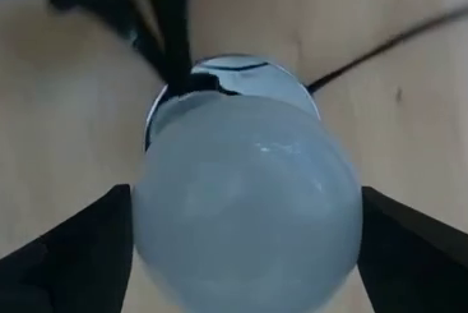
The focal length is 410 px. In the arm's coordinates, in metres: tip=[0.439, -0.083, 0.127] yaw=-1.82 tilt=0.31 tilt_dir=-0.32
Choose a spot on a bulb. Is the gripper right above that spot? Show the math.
Bulb: at (245, 215)
Spot straight below the gripper: (242, 199)
Gap right in the picture: about -0.001 m
Gap up in the picture: about -0.001 m
Picture right, in the arm's axes = (cos(yaw), sin(yaw)) = (cos(-1.82), sin(-1.82)) = (-0.247, -0.969)
Picture up, in the arm's axes = (-sin(yaw), cos(yaw)) = (0.969, -0.247)
Move = gap right * picture right + gap up * picture up = -0.001 * (-0.247, -0.969) + (-0.001) * (0.969, -0.247) = (-0.001, 0.001) m
New position = tip + move = (0.439, -0.083) + (-0.001, 0.001) = (0.438, -0.082) m
Distance to move = sqrt((-0.001)^2 + 0.001^2) = 0.001 m
Lined up (within 0.02 m)? 0.001 < 0.02, so yes
